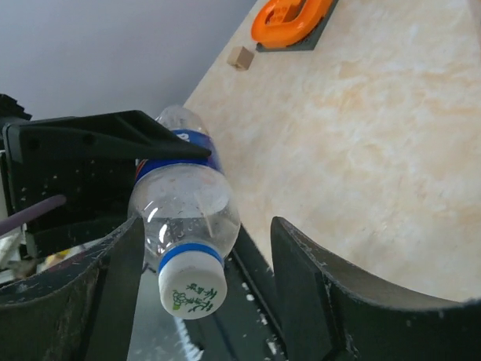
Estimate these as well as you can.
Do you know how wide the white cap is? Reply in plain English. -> It's about 0.030 metres across.
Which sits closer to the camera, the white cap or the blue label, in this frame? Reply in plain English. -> The white cap sits closer.
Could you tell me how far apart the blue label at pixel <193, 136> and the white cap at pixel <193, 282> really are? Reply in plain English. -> Just about 0.137 metres.
